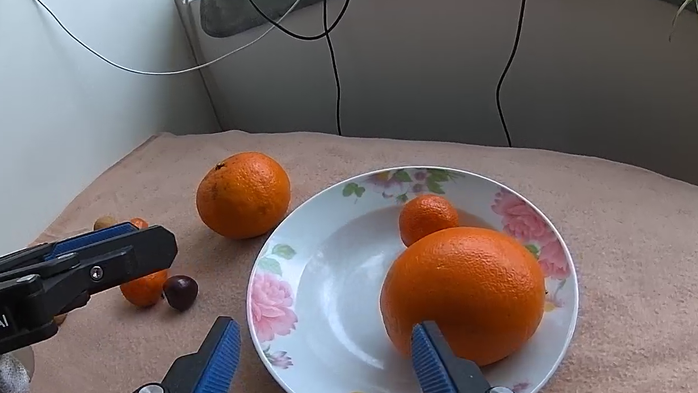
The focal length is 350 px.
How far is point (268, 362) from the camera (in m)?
0.153
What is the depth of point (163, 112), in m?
0.511
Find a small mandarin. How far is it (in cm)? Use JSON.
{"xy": [428, 217], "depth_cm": 18.6}
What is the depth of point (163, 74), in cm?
48.9
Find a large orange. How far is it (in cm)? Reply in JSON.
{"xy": [463, 292], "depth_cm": 12.4}
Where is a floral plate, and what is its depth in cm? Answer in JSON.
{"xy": [263, 287], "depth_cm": 19.3}
